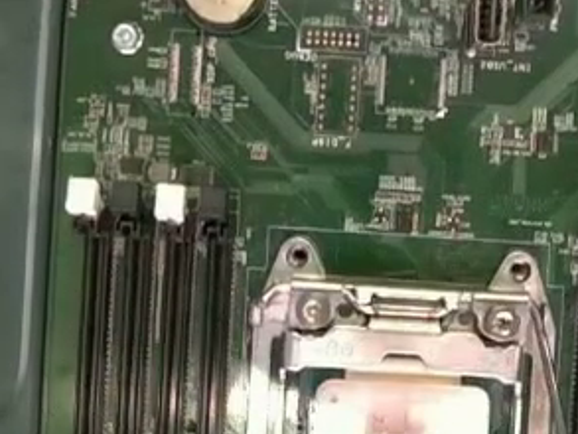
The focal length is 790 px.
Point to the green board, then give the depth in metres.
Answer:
(377, 111), 0.195 metres

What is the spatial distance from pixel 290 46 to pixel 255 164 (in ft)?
0.102

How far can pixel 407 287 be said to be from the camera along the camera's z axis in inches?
7.59

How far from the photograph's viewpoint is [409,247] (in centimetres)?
19.6

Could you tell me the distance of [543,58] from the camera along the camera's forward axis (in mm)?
192

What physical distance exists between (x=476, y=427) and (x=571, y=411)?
26mm

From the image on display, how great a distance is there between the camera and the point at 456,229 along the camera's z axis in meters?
0.195

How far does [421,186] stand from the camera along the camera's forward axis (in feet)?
0.641

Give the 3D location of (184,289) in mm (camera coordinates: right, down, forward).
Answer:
(-26, 18, 199)

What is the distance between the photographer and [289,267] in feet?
0.648

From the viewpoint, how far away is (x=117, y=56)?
20.0 cm

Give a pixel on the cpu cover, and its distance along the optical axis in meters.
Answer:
(399,314), 0.192 meters

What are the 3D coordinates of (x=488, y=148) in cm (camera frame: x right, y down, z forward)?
(5.0, -1.7, 19.4)

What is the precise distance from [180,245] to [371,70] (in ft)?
0.212

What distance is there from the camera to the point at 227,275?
0.199 m

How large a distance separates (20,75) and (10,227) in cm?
3.5
